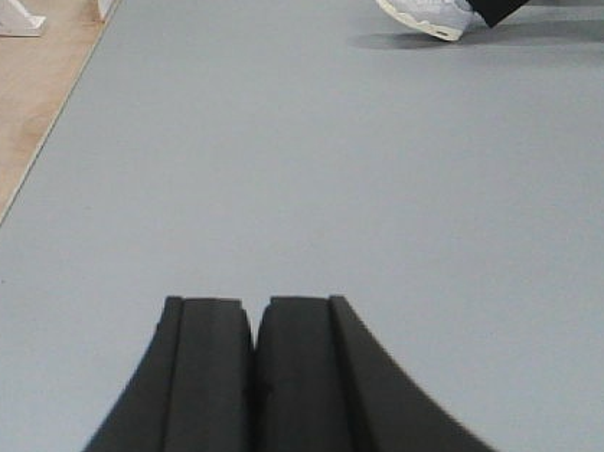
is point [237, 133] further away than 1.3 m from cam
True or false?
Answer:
true
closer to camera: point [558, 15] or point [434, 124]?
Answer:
Point [434, 124] sits closer.
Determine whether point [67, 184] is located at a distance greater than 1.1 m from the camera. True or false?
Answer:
true
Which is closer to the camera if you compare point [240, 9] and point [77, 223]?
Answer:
Point [77, 223], it seems.
